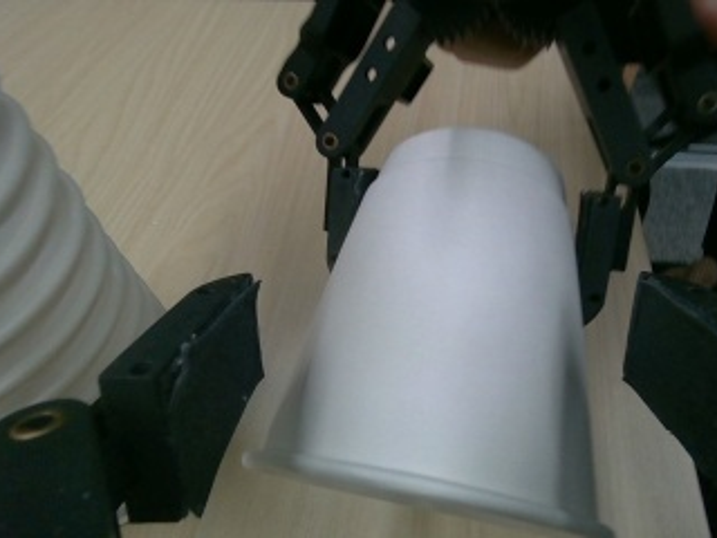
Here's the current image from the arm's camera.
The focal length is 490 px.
Input: Work out how far the spot at pixel (572,43) is from the cup @ (444,337). Reply in plain English.
Output: The vector from the spot at pixel (572,43) to the cup @ (444,337) has a length of 9 cm.
Input: Can you tell if the cup @ (444,337) is more than 6 cm away from the camera?
Output: yep
Input: Now determine: the spot at pixel (332,23) or the spot at pixel (532,245), which is farther from the camera? Reply in plain English.
Output: Seen from the camera, of the spot at pixel (332,23) and the spot at pixel (532,245) the further one is the spot at pixel (332,23).
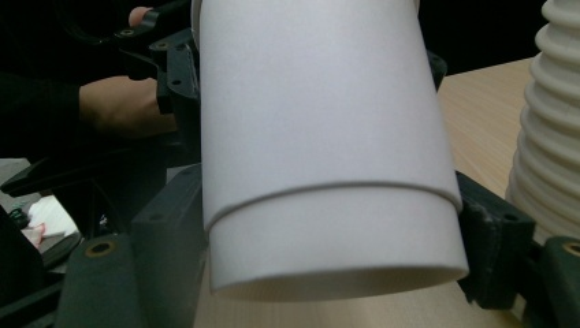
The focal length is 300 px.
Input: Work out how far the cup @ (322,137) is from the spot at pixel (152,248). Reply in plain English.
Output: The vector from the cup @ (322,137) to the spot at pixel (152,248) has a length of 4 cm.
Input: Can you tell if the cup @ (322,137) is more than 10 cm away from the camera?
Output: nope
Input: Now determine: the spot at pixel (106,110) or the spot at pixel (549,110), which is farther from the camera? Reply in plain English.
Output: Seen from the camera, of the spot at pixel (106,110) and the spot at pixel (549,110) the further one is the spot at pixel (106,110).
